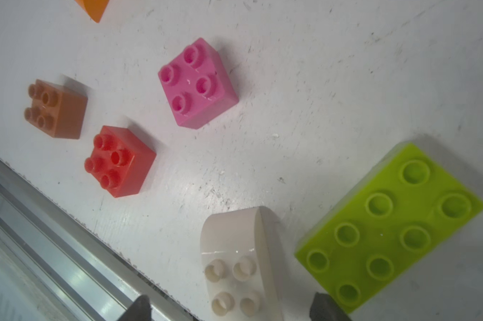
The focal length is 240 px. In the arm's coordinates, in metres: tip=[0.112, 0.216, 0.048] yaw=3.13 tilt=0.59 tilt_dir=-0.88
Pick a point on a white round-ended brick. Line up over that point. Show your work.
White round-ended brick: at (239, 269)
Where the gripper would land: (241, 278)
Gap right in the picture ≈ -0.001 m
Gap up in the picture ≈ 0.004 m
Picture right, in the arm's axes = (cos(yaw), sin(yaw)) = (cos(3.13), sin(3.13)) = (-1.000, 0.012)
Picture up, in the arm's axes = (-sin(yaw), cos(yaw)) = (-0.012, -1.000)
Move = gap right × picture right + gap up × picture up = -0.001 × (-1.000, 0.012) + 0.004 × (-0.012, -1.000) = (0.001, -0.004) m
Target = tip + move = (0.112, 0.216) + (0.001, -0.004) = (0.113, 0.212) m
Length of the move = √(0.001² + (-0.004)²) = 0.004 m
Lined up already (within 0.02 m)? 0.004 < 0.02, so yes
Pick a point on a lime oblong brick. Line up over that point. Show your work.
Lime oblong brick: at (391, 226)
Where the gripper would land: (241, 278)
Gap right in the picture ≈ 0.058 m
Gap up in the picture ≈ 0.030 m
Picture right, in the arm's axes = (cos(yaw), sin(yaw)) = (cos(3.13), sin(3.13)) = (-1.000, 0.012)
Picture up, in the arm's axes = (-sin(yaw), cos(yaw)) = (-0.012, -1.000)
Move = gap right × picture right + gap up × picture up = 0.058 × (-1.000, 0.012) + 0.030 × (-0.012, -1.000) = (-0.058, -0.029) m
Target = tip + move = (0.112, 0.216) + (-0.058, -0.029) = (0.054, 0.187) m
Length of the move = √((-0.058)² + (-0.029)²) = 0.065 m
Lined up already (within 0.02 m)? 0.065 ≥ 0.02, so no
